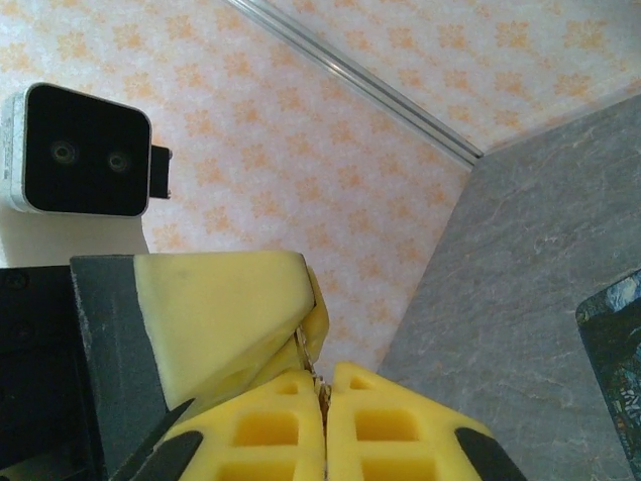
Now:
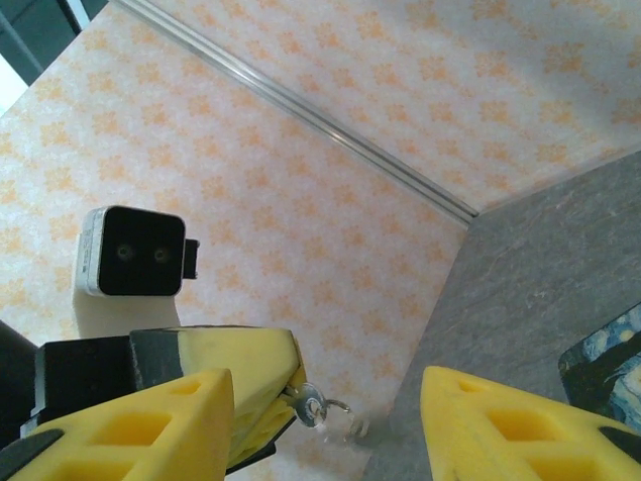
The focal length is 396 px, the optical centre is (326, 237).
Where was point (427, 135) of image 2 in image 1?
[434, 65]
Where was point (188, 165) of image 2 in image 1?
[169, 96]
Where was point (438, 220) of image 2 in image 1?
[440, 161]
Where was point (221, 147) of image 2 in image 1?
[206, 76]
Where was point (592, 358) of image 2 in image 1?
[616, 308]
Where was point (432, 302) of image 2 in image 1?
[431, 247]
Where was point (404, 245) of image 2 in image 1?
[403, 187]
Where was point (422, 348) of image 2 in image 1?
[420, 293]
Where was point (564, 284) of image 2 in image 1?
[579, 228]
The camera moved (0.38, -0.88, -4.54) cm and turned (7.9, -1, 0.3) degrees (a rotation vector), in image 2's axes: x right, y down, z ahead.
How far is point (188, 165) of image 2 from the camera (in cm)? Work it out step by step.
In image 1: (169, 96)
Lens distortion: small
Corrected for the turn = (169, 96) rotated by (-7.9, 1, -0.3) degrees = (182, 156)
Shift in y = 156 − 165 = -9 px, too small to triangulate
Estimated depth ≈ 81.8 cm
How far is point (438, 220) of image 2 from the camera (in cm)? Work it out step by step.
In image 1: (440, 161)
Lens distortion: small
Corrected for the turn = (440, 161) rotated by (-7.9, 1, -0.3) degrees = (445, 216)
Shift in x = 445 − 438 = 7 px, too small to triangulate
Estimated depth ≈ 93.2 cm
